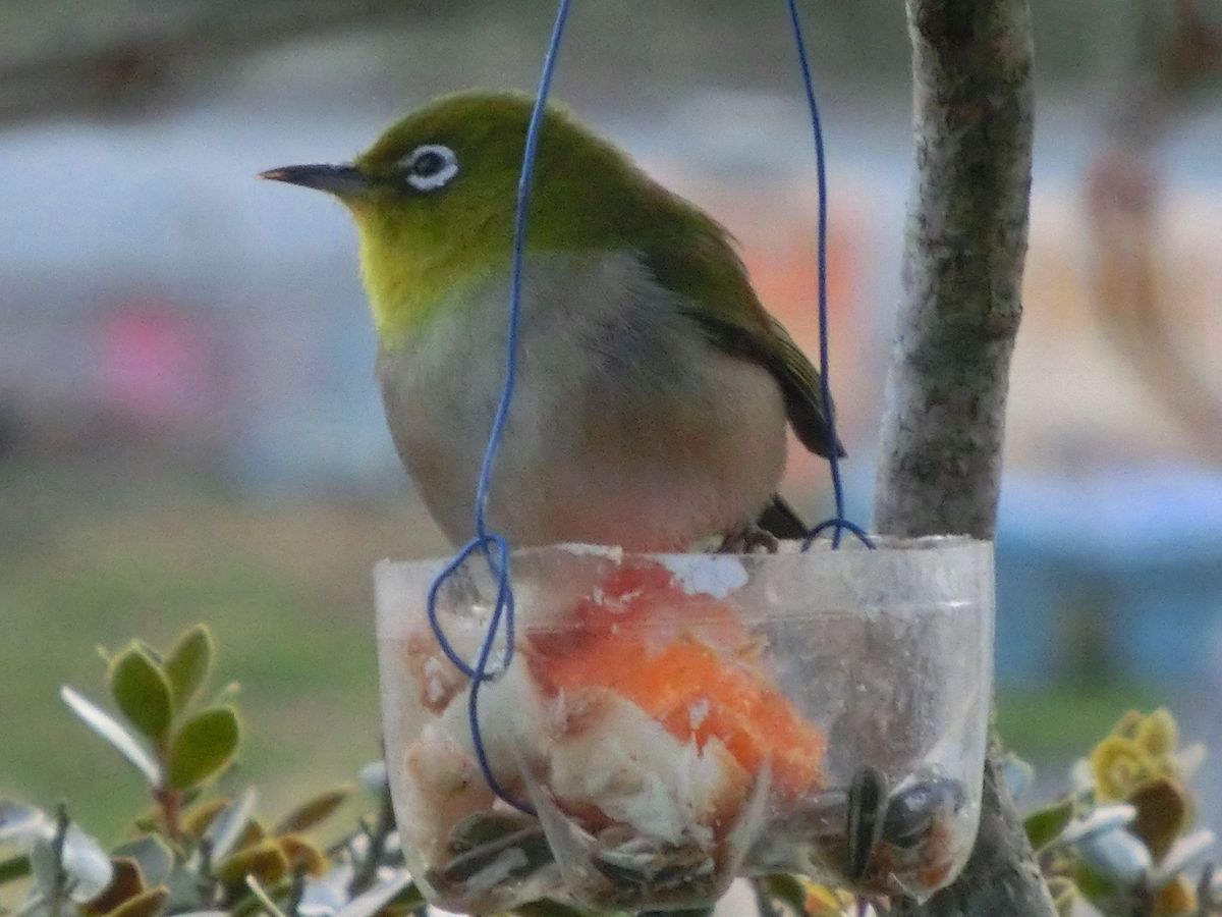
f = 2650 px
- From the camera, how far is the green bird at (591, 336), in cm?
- ~28.8 cm
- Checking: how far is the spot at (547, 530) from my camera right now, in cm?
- ~28.3 cm
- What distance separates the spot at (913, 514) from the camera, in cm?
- ~28.1 cm
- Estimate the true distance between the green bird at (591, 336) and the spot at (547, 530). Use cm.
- ~2.2 cm
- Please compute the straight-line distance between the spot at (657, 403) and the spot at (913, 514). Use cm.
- ~3.0 cm
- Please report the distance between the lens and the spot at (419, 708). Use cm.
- ~25.8 cm
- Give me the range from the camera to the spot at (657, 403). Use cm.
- ~28.6 cm
